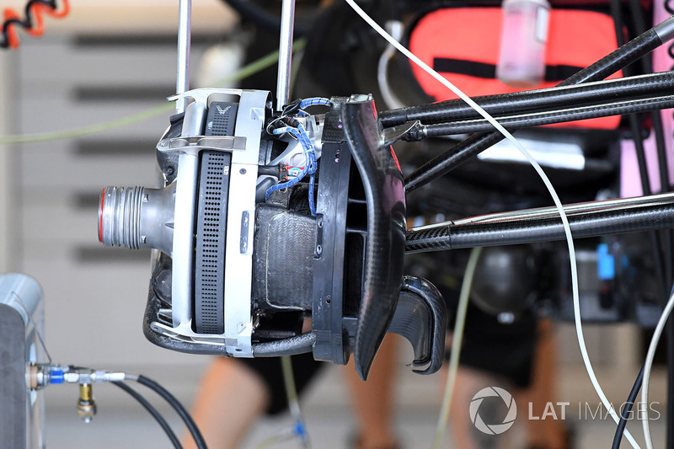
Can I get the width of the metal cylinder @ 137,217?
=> Approx. 7.7 cm.
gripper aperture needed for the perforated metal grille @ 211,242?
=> Approx. 3.2 cm.
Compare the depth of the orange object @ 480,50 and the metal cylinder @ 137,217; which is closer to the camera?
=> The metal cylinder.
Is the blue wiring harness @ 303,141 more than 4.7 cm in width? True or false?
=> True.
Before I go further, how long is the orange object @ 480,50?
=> Approx. 33.3 cm.
